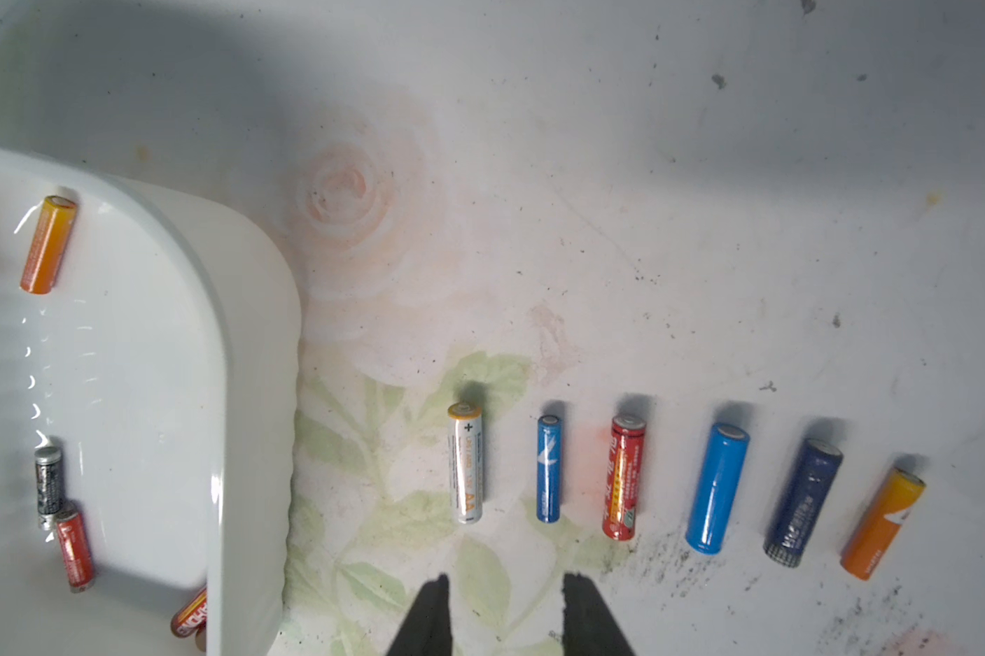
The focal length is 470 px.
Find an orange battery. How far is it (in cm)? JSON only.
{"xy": [902, 487], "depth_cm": 17.7}
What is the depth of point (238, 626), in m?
0.182
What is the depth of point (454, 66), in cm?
17.4
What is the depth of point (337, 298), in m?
0.203
